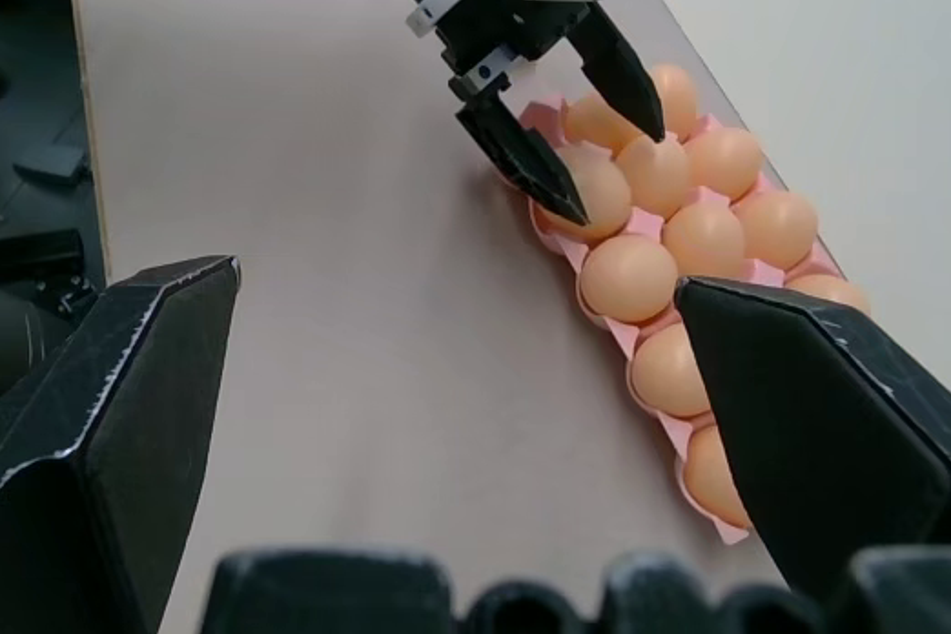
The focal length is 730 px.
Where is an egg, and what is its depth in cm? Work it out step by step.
Pixel: (627, 279)
Opposite edges: (612, 317), (645, 240)
Size in the image = √((645 − 612)² + (317 − 240)²) = 84 px
Real size ≈ 3.8 cm
Depth = focal length × real size / size in the image = 730 × 3.8 / 84 = 33.0 cm
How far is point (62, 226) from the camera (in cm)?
109.1
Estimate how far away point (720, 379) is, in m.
0.094
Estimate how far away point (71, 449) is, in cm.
5.6
